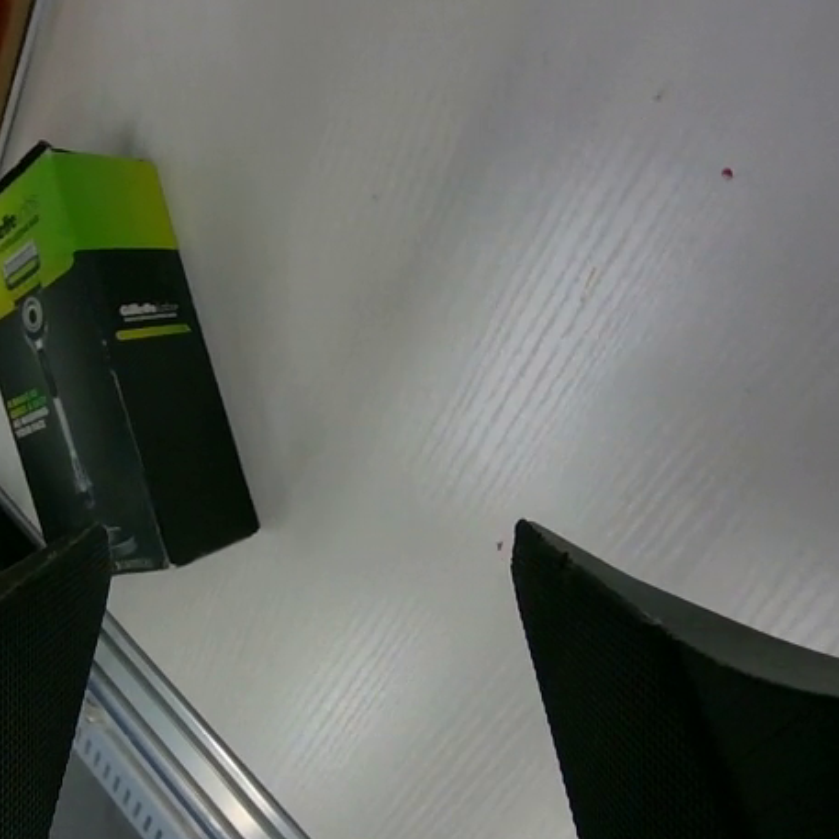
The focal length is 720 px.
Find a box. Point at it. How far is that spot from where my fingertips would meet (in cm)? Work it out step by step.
Where the fingertips would meet: pixel (306, 542), depth ≈ 14.9 cm
Box: pixel (72, 257), depth ≈ 29.7 cm
Ahead = object depth - fingertip depth = 29.7 - 14.9 = 14.8 cm
Right of the fingertips ≈ -9.9 cm
Down from the fingertips ≈ -9.7 cm
Total distance = √(ahead² + right² + down²) = √(14.8² + (-9.9)² + (-9.7)²) = 20.3 cm
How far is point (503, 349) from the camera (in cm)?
24.4
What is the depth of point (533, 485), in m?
0.247
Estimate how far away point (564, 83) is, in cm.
21.4
